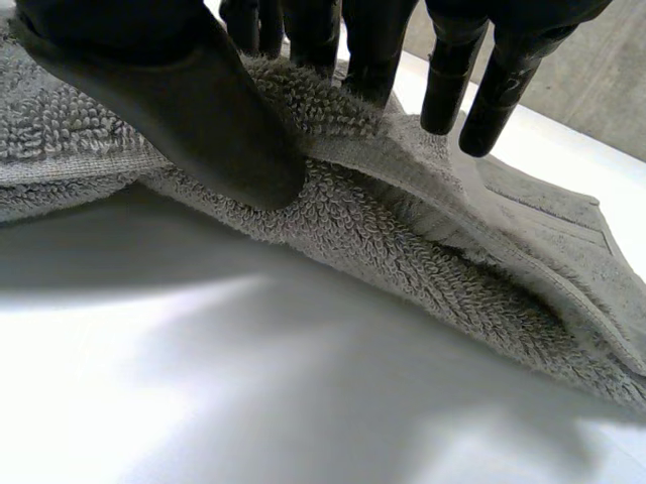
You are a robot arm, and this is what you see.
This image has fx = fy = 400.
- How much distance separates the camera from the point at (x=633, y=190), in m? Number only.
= 0.440
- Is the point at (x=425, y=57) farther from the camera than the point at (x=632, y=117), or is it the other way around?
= point at (x=425, y=57)
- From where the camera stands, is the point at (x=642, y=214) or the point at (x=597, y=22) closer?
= point at (x=642, y=214)
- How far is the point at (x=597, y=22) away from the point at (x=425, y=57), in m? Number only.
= 0.279
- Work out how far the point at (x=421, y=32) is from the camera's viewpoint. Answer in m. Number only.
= 0.747
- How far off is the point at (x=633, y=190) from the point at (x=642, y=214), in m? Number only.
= 0.057
